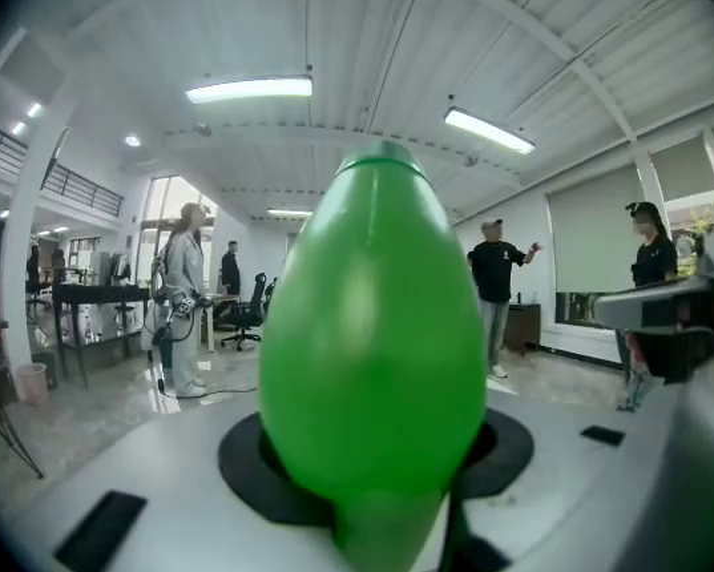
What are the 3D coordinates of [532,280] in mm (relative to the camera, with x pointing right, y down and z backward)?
(3060, -74, -2783)

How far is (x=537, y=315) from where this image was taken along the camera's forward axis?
260.6cm

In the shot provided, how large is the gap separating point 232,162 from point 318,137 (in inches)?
69.86

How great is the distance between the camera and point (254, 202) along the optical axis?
435.7cm

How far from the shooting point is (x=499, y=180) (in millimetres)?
2512

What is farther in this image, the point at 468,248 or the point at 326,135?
the point at 468,248

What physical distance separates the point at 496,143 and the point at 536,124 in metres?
0.60

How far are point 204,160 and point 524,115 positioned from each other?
4615 mm

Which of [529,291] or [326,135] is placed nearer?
[326,135]

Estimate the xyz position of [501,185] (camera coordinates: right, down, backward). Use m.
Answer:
(2.733, -1.904, -2.992)

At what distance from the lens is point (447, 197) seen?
3.79 meters

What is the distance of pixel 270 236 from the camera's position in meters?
5.20

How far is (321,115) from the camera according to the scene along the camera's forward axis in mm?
1899

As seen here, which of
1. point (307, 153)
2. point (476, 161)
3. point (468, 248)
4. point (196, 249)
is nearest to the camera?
point (196, 249)

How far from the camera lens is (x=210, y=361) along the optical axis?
2.20 meters

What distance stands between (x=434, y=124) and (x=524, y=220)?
2.48 m

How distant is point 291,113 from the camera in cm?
185.7

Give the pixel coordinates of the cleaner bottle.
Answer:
(371, 335)
